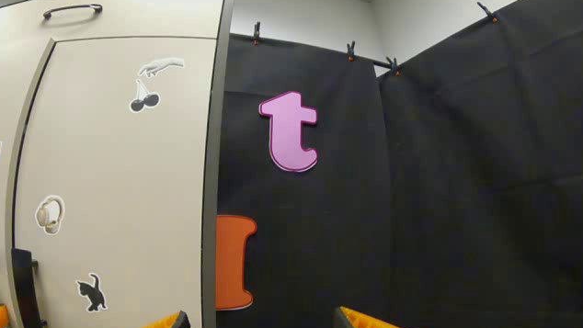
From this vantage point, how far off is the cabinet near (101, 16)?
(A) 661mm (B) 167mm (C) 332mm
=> (C) 332mm
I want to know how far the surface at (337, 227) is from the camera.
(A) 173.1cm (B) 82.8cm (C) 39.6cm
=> (B) 82.8cm
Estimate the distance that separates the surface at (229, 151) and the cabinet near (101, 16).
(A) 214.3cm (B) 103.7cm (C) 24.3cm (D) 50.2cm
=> (D) 50.2cm
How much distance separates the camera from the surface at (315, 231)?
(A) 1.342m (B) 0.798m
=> (B) 0.798m
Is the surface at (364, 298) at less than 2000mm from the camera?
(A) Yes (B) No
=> (A) Yes
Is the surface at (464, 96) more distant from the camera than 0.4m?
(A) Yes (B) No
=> (A) Yes
